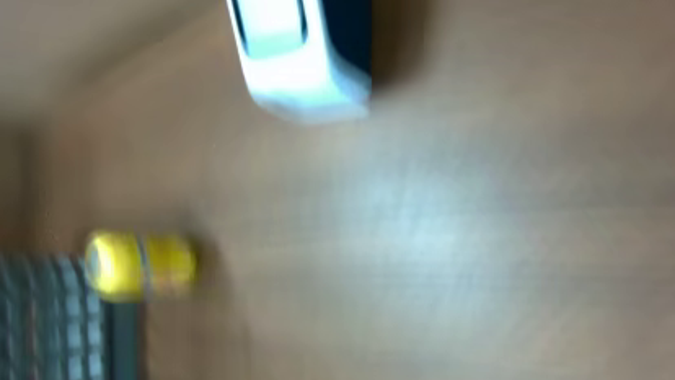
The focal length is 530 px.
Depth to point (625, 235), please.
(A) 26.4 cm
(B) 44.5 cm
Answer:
A
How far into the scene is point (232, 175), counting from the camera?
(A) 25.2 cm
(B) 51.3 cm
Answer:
B
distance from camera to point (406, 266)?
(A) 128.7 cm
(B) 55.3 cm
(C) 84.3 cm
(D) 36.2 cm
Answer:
D
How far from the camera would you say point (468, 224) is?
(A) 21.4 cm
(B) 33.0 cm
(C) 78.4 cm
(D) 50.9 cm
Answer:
B
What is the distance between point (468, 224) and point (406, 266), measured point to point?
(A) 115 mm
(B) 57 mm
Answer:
B
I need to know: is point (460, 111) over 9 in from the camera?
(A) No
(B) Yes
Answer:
B
